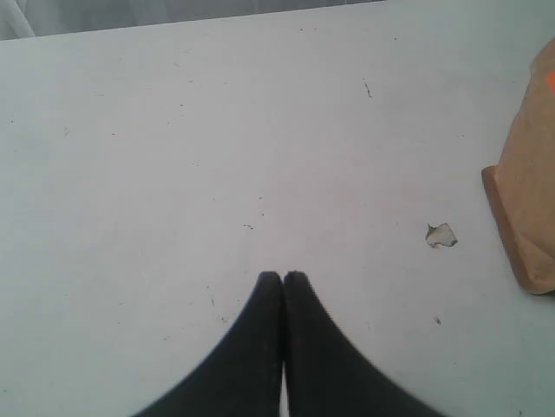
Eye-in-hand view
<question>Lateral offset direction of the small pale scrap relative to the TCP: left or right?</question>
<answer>Going by the photo, right.</answer>
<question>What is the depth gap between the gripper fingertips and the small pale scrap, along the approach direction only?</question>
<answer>17.1 cm from the fingertips.</answer>
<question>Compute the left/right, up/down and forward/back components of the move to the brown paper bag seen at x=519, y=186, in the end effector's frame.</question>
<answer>It's 15.3 cm right, 2.3 cm down and 15.7 cm forward.</answer>
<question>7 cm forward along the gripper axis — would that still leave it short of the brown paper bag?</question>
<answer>Yep.</answer>
